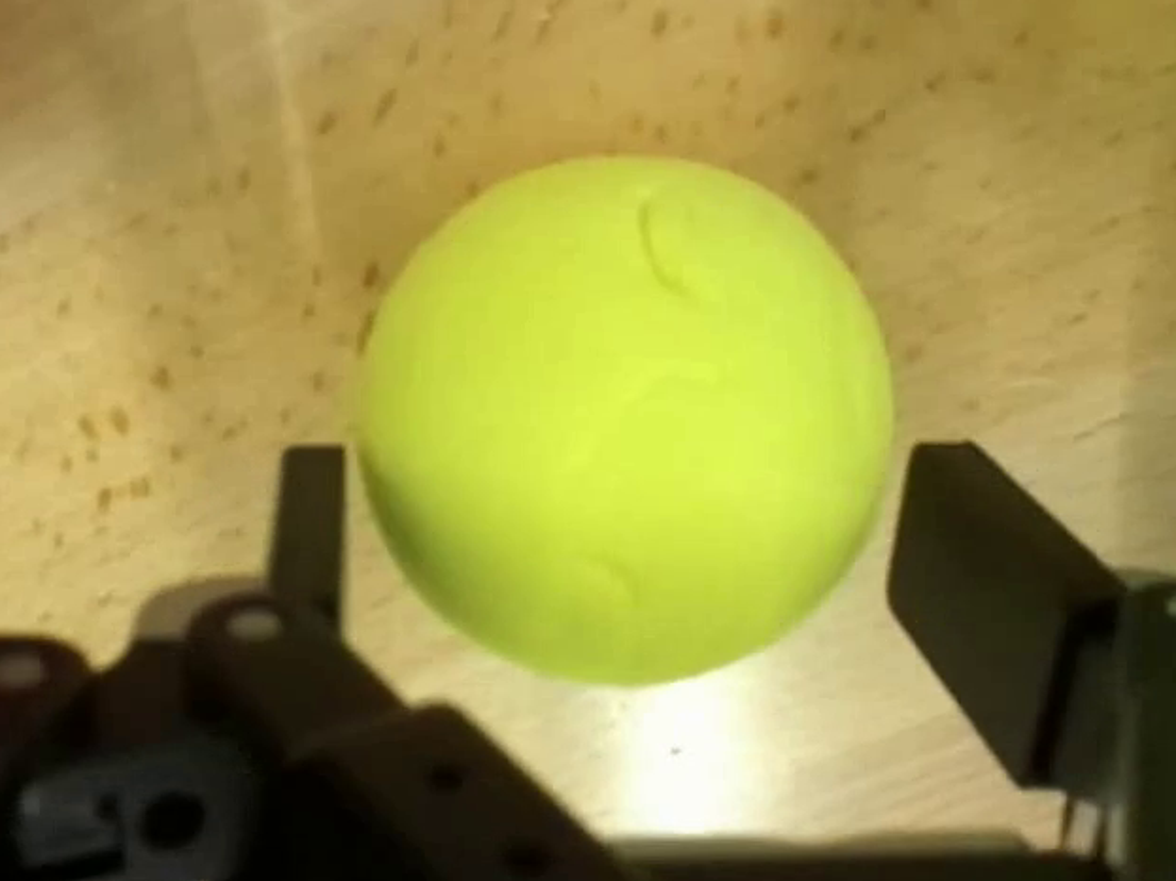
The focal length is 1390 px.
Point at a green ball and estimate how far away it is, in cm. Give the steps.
Location: (623, 366)
Edges: (359, 421), (891, 421)
Size in the image = 891 - 359 = 532 px
True size ≈ 5.7 cm
Depth = focal length · true size / size in the image = 1390 · 5.7 / 532 = 14.9 cm
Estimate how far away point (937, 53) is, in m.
0.17
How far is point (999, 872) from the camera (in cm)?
9.3
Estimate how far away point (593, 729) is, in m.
0.21
